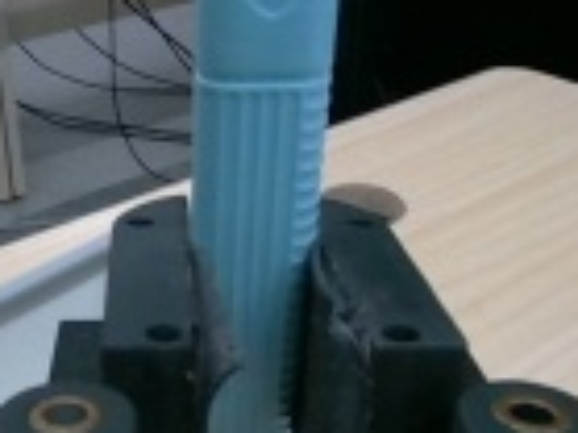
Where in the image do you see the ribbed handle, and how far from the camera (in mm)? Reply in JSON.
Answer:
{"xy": [247, 335], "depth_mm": 93}

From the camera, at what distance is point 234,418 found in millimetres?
96

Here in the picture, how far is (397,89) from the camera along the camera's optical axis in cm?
158.4

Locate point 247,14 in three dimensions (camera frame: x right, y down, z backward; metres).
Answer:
(-0.004, -0.018, -0.082)

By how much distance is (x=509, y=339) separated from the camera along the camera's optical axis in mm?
412

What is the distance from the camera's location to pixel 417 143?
0.584 meters

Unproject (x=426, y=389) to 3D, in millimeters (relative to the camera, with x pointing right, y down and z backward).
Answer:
(10, 13, -71)

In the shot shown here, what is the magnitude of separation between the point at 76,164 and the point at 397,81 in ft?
2.438

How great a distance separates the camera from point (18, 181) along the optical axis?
1.777 m

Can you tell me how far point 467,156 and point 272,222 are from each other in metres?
0.494

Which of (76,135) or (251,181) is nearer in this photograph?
(251,181)

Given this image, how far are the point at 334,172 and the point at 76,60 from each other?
1771 millimetres

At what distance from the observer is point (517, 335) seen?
1.365 ft

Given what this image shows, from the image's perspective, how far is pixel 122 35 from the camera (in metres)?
2.134

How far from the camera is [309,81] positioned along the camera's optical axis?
85 mm

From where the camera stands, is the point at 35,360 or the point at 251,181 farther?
the point at 35,360

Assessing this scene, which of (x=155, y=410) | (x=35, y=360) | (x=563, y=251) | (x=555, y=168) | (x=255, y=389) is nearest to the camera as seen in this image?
(x=155, y=410)

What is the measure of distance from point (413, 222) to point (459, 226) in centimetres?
2.4
